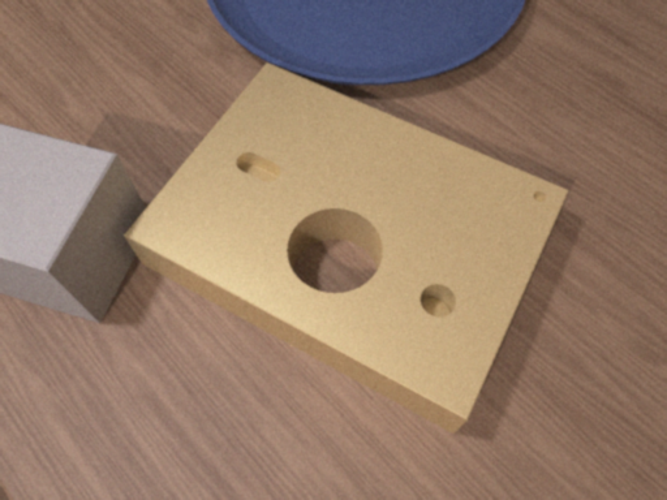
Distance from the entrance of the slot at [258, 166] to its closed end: 0.4 inches
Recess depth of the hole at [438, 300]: 0.7 inches
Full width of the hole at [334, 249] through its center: 1.8 inches
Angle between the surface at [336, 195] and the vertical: 90°
